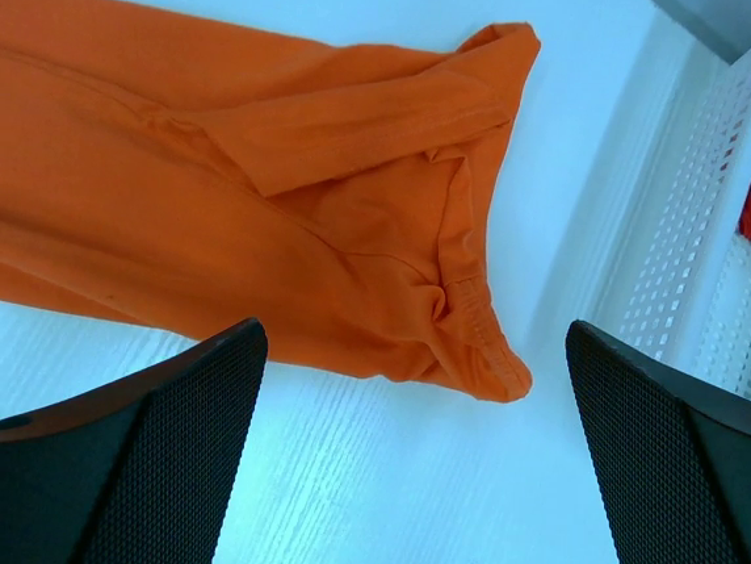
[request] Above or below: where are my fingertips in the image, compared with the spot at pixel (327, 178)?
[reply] below
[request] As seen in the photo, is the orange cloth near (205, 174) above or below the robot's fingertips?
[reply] above
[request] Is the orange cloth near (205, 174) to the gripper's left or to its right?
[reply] left
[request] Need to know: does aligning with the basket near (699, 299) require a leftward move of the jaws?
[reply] no
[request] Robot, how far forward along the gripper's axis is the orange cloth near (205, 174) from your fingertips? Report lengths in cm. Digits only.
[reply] 13.1
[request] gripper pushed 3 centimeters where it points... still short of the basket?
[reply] yes
